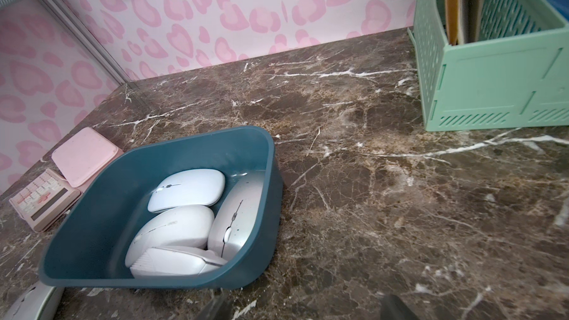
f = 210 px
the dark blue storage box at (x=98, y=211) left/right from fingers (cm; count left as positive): 26
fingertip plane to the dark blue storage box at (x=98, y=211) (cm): 16
